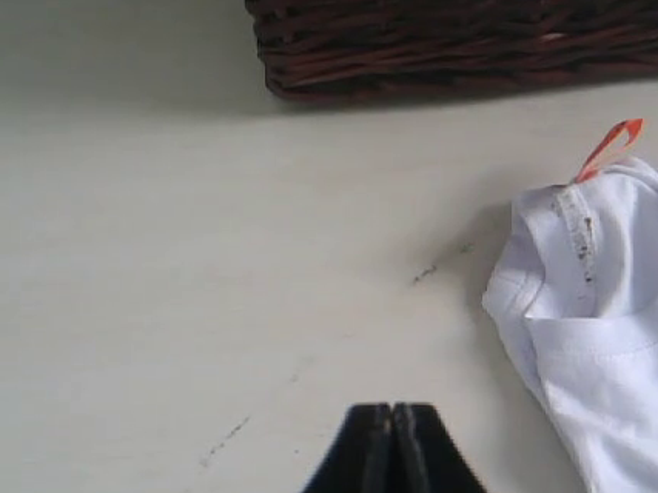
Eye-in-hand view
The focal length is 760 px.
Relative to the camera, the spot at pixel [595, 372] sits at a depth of 0.295 metres.
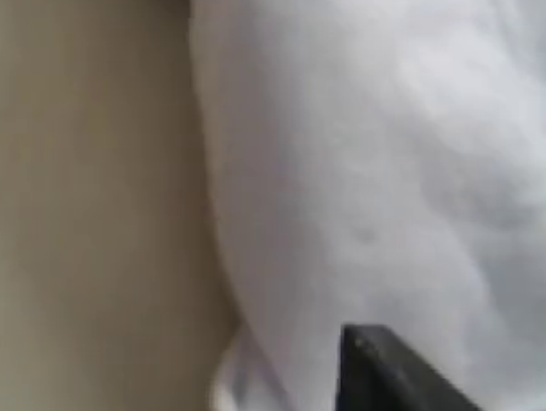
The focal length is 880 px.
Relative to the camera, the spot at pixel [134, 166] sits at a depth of 0.187 metres.
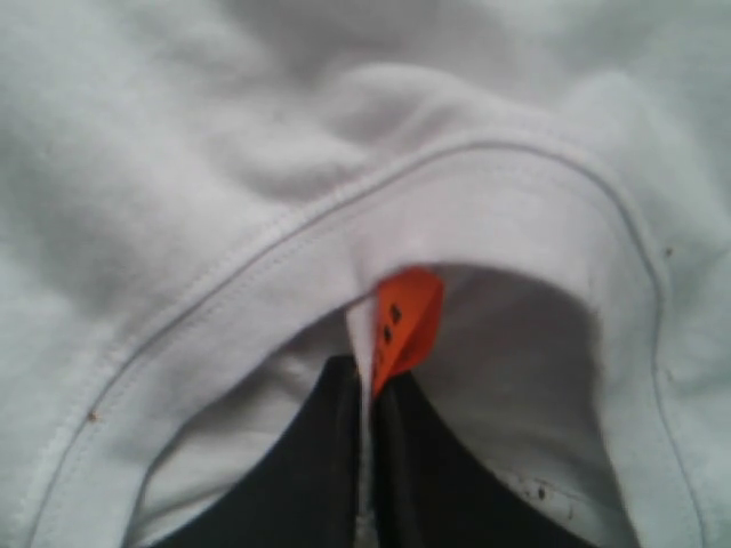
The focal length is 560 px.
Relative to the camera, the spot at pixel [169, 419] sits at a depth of 0.119 metres.
